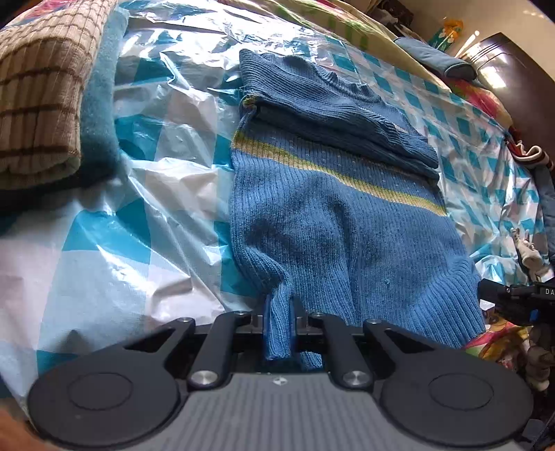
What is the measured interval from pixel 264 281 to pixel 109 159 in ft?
0.480

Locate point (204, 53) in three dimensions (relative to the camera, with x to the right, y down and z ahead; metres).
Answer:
(-0.100, -0.248, 0.268)

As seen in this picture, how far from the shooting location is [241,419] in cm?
4.6

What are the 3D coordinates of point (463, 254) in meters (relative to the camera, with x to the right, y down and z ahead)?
(0.260, 0.019, 0.298)

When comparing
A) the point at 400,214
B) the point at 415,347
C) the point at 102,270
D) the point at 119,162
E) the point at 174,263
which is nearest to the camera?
the point at 415,347

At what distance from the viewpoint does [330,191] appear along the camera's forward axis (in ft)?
0.792

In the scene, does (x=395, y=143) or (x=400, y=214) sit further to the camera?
(x=395, y=143)

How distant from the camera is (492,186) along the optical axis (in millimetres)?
544

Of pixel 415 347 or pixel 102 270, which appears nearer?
pixel 415 347

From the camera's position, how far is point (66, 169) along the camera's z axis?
0.118 meters

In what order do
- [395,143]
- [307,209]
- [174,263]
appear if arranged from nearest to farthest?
[174,263], [307,209], [395,143]

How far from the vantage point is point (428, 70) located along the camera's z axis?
74.3cm

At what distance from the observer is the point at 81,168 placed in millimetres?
140

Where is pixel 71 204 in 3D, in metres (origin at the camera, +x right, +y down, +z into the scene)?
(-0.143, -0.024, 0.134)

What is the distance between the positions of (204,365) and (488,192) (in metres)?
0.782

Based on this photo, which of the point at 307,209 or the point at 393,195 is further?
the point at 393,195

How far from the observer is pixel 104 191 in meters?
0.157

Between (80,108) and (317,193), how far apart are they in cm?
21.2

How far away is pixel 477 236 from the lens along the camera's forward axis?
0.358 meters

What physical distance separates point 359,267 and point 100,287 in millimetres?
200

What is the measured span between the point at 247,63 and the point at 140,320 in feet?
1.015

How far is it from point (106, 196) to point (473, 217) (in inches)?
21.33

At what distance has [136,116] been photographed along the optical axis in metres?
0.195
